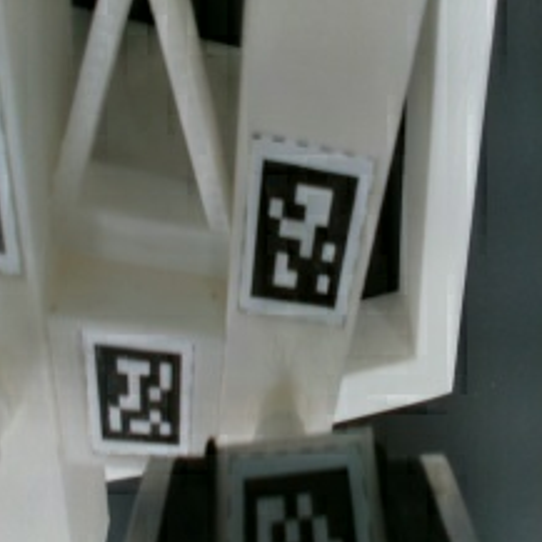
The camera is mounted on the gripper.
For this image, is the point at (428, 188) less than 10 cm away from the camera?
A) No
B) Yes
A)

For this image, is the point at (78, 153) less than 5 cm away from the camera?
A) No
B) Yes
A)

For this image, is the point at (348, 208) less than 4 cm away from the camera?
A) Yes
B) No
B)

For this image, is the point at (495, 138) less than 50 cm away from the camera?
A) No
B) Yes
B)

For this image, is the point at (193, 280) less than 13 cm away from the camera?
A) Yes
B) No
A)

